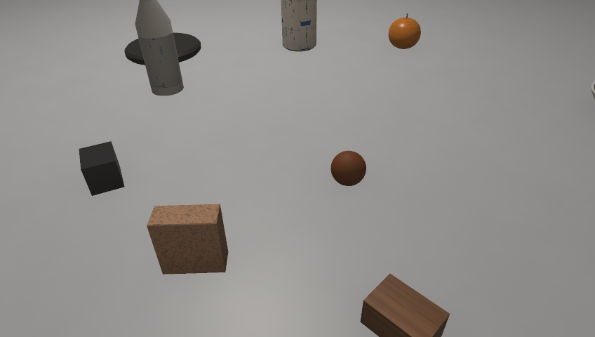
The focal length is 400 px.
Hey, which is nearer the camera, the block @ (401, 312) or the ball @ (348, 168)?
The block.
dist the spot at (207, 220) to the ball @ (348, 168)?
~184 millimeters.
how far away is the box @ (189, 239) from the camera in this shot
~358 millimeters.
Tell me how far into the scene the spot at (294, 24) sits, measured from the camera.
~818 millimeters.
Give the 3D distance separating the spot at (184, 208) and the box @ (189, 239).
~28 millimeters.
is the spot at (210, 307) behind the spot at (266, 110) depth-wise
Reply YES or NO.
NO.
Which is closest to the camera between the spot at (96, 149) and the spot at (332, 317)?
The spot at (332, 317).
